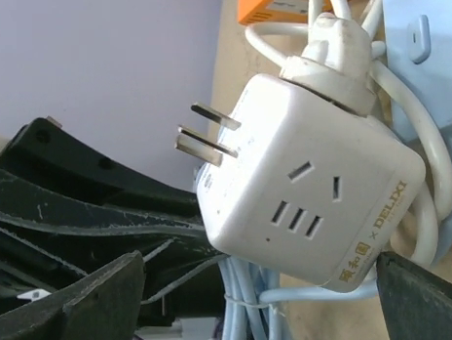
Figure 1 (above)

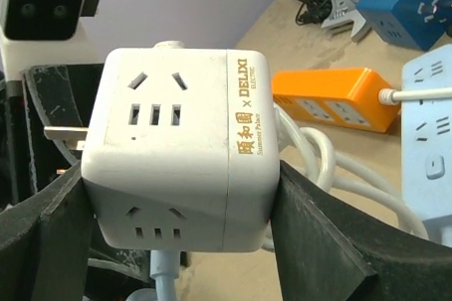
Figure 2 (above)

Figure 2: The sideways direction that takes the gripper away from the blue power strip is left.
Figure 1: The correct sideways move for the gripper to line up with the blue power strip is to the right.
